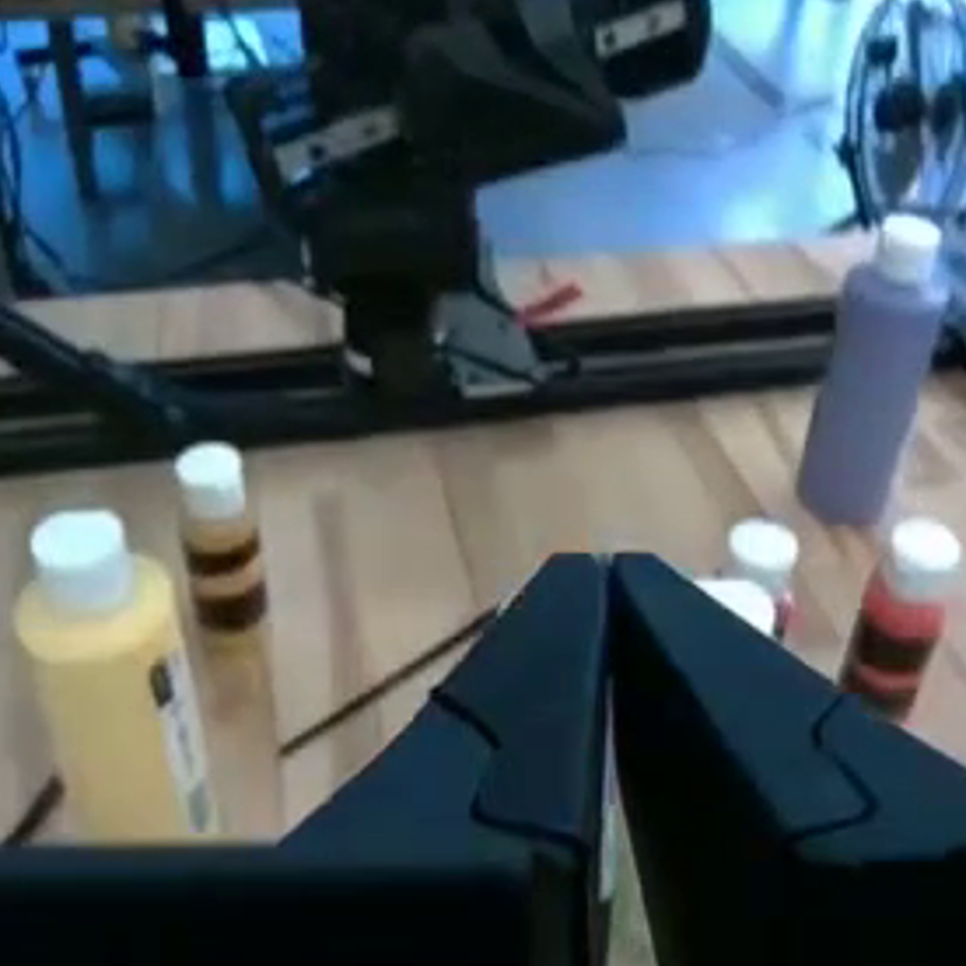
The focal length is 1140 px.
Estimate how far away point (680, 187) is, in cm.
279.6
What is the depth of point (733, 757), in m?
0.069
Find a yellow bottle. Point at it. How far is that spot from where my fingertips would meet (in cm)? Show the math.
Where the fingertips would meet: pixel (629, 607), depth ≈ 10.9 cm
Yellow bottle: pixel (92, 617), depth ≈ 34.9 cm
Forward = object depth − fingertip depth = 34.9 − 10.9 = 24.0 cm
Right of the fingertips ≈ -14.2 cm
Down from the fingertips ≈ 4.4 cm
Distance = √(forward² + right² + down²) = √(24.0² + (-14.2)² + 4.4²) = 28.2 cm
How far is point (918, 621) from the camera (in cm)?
45.7
